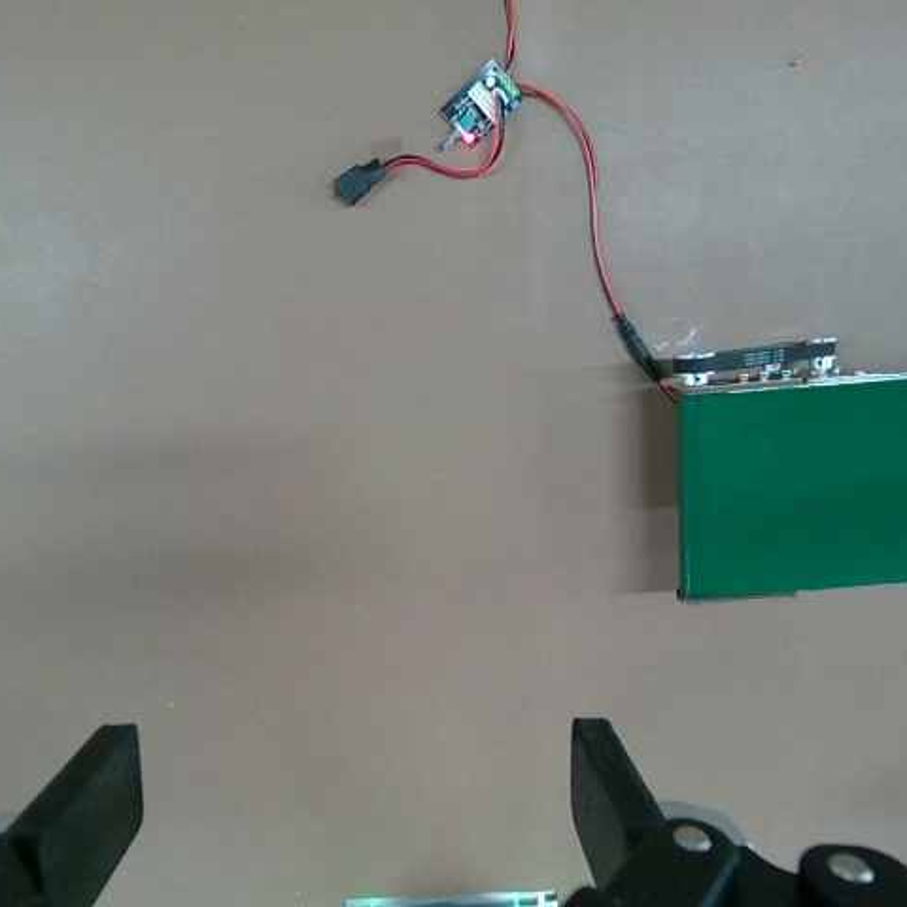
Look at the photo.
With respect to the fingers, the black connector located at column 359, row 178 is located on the left.
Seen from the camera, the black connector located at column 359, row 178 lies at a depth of 52.6 centimeters.
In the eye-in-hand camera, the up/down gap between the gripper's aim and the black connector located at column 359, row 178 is 23.3 centimeters up.
